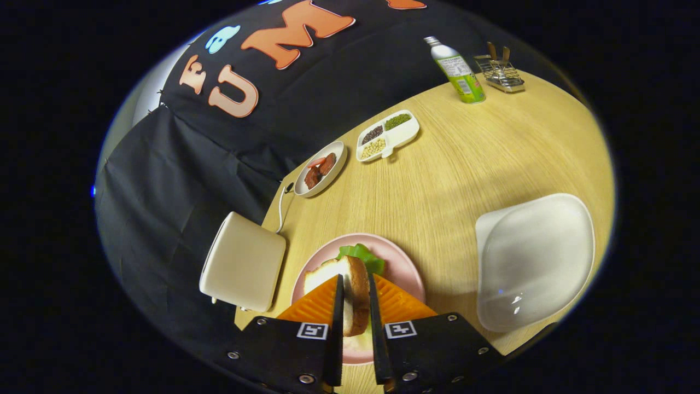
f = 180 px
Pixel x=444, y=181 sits 0.218 m from the camera.
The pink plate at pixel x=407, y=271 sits 0.163 m from the camera.
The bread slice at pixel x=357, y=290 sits 0.121 m from the camera.
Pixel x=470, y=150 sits 0.212 m from the camera.
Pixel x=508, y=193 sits 0.144 m from the camera.
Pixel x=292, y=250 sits 0.374 m from the camera.
